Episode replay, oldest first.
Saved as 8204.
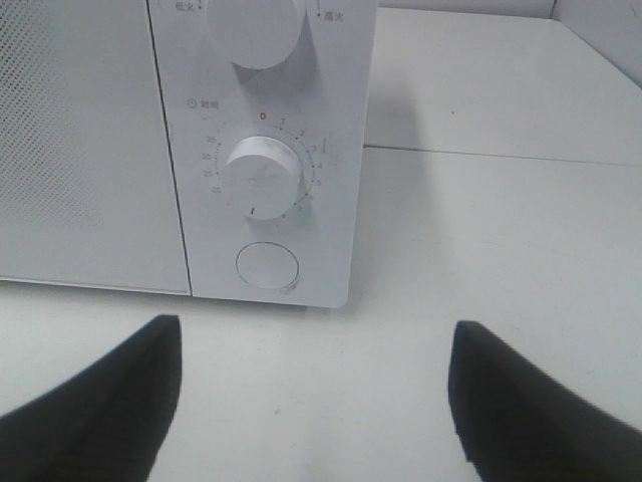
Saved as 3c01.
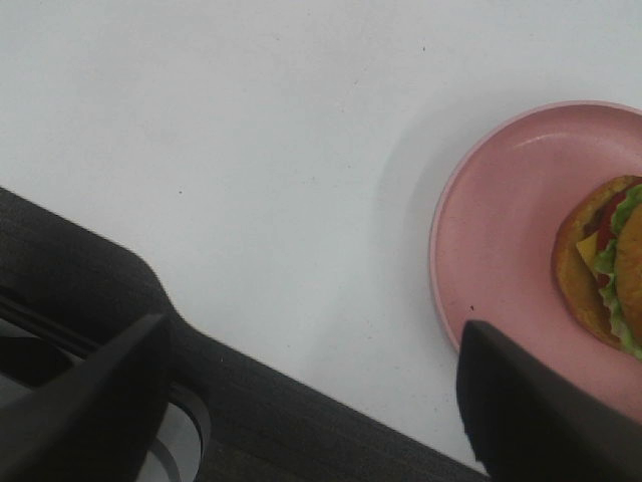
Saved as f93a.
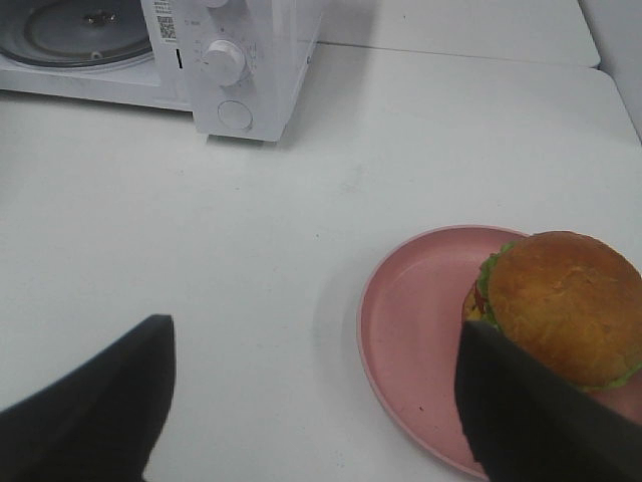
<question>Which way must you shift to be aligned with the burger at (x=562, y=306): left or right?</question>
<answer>right</answer>
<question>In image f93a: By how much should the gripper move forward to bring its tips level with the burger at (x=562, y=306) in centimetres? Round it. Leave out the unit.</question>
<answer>17</answer>
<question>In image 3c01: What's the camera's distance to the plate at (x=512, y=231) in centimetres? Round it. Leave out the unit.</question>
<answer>32</answer>
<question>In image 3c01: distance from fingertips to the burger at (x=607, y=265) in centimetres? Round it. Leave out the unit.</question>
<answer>22</answer>
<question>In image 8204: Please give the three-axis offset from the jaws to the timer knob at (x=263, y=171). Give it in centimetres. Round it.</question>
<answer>2 left / 1 up / 12 forward</answer>
